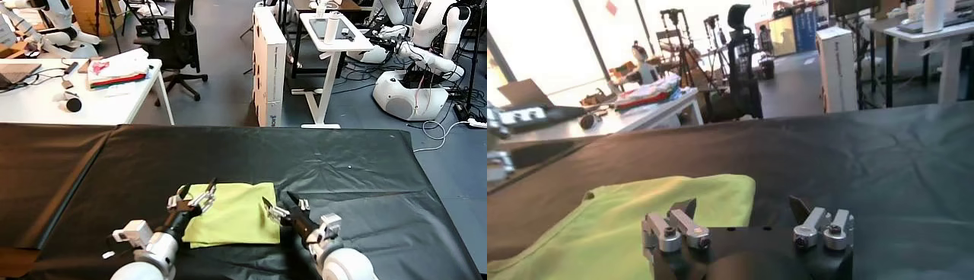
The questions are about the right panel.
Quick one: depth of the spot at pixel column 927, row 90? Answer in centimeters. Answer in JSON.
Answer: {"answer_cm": 251.8}
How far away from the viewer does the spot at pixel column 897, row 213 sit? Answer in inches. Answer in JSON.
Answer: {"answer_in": 9.8}
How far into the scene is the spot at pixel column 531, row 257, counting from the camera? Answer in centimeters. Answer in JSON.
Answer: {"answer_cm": 29.5}
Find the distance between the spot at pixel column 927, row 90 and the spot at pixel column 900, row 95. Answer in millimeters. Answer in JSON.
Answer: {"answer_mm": 251}
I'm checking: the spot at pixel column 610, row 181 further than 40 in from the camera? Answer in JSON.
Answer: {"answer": false}
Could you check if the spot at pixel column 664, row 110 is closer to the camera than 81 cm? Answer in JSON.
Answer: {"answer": false}
